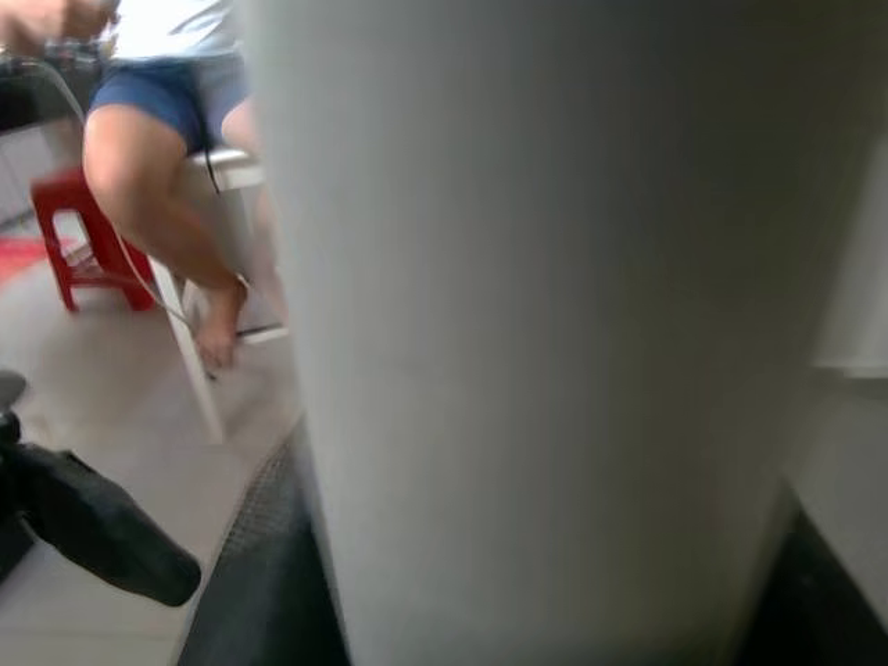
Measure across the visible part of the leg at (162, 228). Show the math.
Physical size ≈ 45.2 cm
Opposite edges: (112, 105), (219, 366)
Size in the image = √((219 - 112)² + (366 - 105)²) = 282 px
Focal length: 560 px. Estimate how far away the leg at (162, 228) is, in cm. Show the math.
Depth = focal length · physical size / size in the image = 560 · 45.2 / 282 = 89.8 cm
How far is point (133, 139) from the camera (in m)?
0.834
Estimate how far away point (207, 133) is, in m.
0.914
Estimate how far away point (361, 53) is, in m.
0.046
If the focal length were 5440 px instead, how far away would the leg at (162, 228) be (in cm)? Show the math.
Depth = focal length · physical size / size in the image = 5440 · 45.2 / 282 = 871.9 cm
